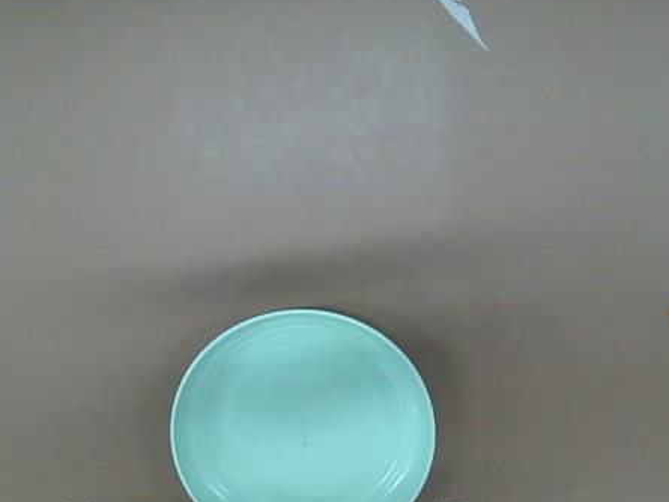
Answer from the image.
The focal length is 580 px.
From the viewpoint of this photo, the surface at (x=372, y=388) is 17.3 in away.
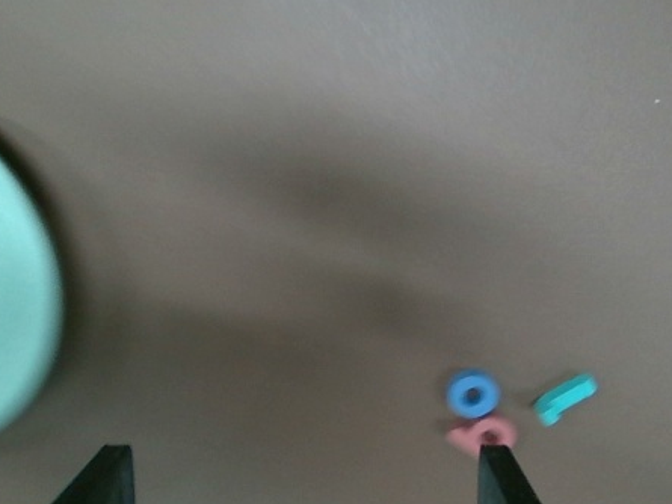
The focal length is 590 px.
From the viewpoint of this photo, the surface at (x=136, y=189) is 11.4 in away.
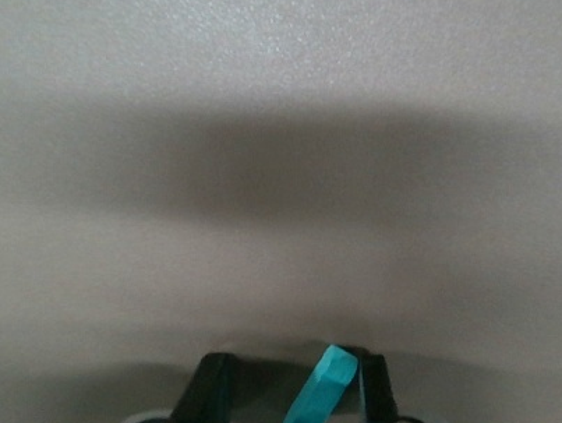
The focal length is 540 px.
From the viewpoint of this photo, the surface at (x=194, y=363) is 6.2 in away.
